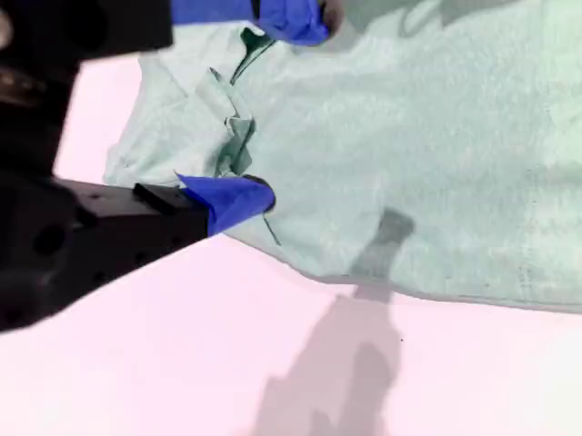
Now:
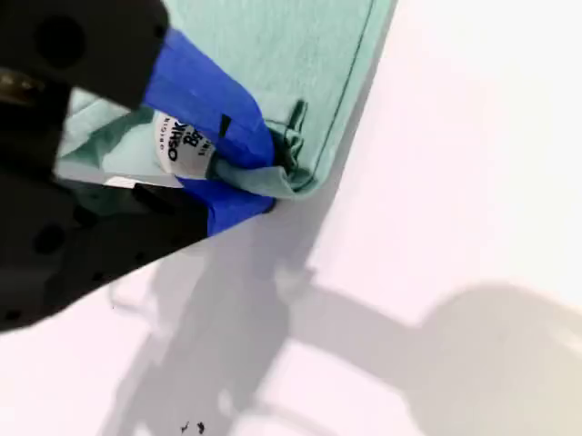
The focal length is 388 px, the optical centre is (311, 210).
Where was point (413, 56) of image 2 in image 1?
out of view
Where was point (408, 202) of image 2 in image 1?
out of view
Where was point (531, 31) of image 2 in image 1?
out of view
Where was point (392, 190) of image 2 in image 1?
out of view
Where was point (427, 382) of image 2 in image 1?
out of view
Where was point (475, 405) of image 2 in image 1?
out of view
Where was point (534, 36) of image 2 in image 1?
out of view
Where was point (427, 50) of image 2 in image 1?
out of view
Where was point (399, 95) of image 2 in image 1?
out of view
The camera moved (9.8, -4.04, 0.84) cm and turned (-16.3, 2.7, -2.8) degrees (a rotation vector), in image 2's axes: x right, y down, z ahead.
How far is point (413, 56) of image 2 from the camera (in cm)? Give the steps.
Same point in image 1: out of view, so can't triangulate
Estimated depth ~ 9.8 cm
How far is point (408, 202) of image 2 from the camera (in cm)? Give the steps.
Same point in image 1: out of view, so can't triangulate
Estimated depth ~ 9.7 cm
